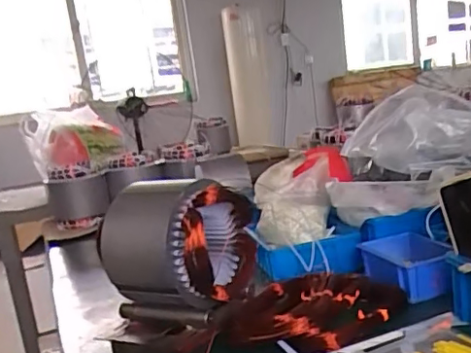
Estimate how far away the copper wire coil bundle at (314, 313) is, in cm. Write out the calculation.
Edge pixels: (222, 331), (405, 294)
Actual size ≈ 23.2 cm
Size in pixels = √((405 - 222)² + (331 - 294)²) = 187 px
Focal length ≈ 560 px
Distance from the camera = focal length × actual size / size in pixels = 560 × 23.2 / 187 = 69.5 cm
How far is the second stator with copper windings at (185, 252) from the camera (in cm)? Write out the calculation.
Edge pixels: (96, 245), (256, 245)
Actual size ≈ 19.9 cm
Size in pixels = 256 - 96 = 160 px
Distance from the camera = focal length × actual size / size in pixels = 560 × 19.9 / 160 = 69.7 cm
